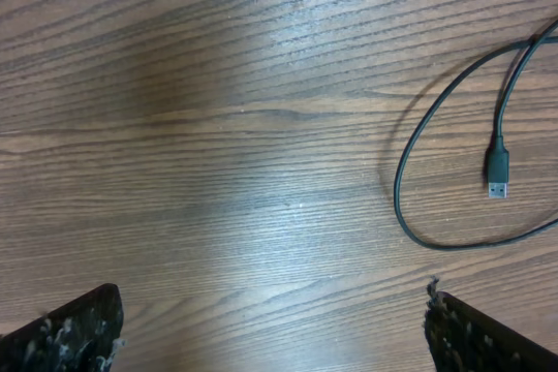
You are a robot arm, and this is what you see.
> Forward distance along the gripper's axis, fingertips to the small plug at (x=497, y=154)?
17.0 cm more.
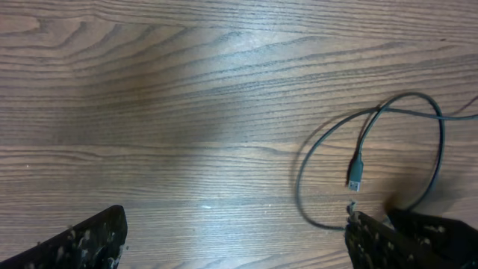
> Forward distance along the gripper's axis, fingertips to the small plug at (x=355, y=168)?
19.0 cm more.
